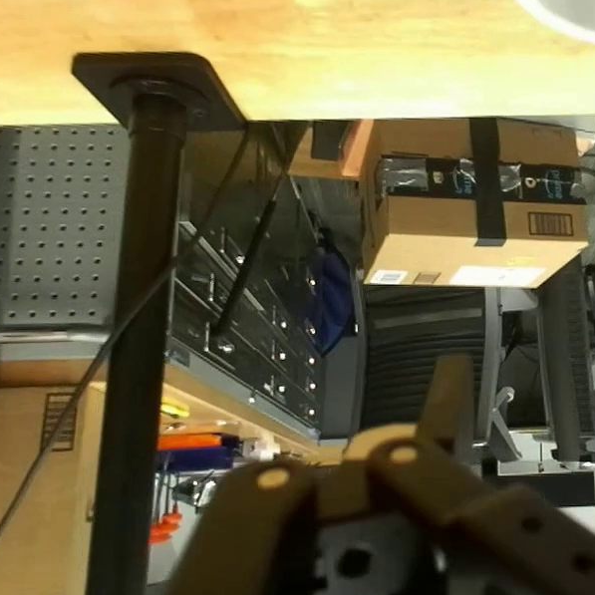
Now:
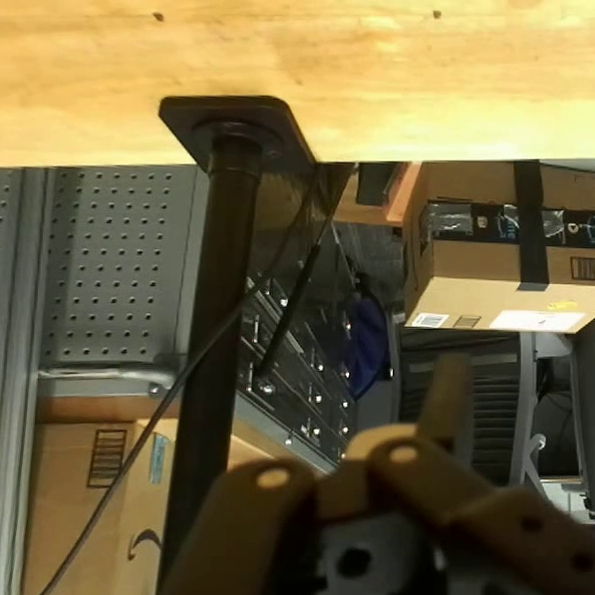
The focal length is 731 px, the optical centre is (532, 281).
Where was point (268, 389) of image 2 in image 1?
[227, 348]
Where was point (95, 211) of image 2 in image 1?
[34, 169]
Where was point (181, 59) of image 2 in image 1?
[89, 13]
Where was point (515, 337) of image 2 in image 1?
[480, 292]
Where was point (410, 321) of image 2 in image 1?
[368, 278]
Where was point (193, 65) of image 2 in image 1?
[103, 20]
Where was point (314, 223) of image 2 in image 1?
[270, 178]
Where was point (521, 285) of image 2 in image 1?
[479, 241]
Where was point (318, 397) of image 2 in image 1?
[282, 354]
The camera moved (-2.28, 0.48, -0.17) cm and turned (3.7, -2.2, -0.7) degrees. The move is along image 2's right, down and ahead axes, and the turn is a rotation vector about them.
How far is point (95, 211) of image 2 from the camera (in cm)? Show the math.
Match in image 1: (34, 169)
Lens distortion: small
Without the rotation = (34, 169) rotated by (-3.7, 2.2, 0.7) degrees = (79, 213)
Parallax in x = 79 - 95 = -16 px
Pixels from centre = 79 - 532 = -453 px
Depth = (focal length * move right - pixels from centre * move ahead) / parallax = (731 * (-2.28) - (-453) * (-0.17)) / (-16) = (-1666.68 - 77.01) / (-16) = -1743.69 / (-16) = 109.0 cm
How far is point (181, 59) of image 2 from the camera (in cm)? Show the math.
Match in image 1: (89, 13)
Lens distortion: small
Without the rotation = (89, 13) rotated by (-3.7, 2.2, 0.7) degrees = (138, 66)
Parallax in x = 138 - 181 = -43 px
Pixels from centre = 138 - 532 = -394 px
Depth = (focal length * move right - pixels from centre * move ahead) / parallax = (731 * (-2.28) - (-394) * (-0.17)) / (-43) = (-1666.68 - 66.98) / (-43) = -1733.66 / (-43) = 40.3 cm
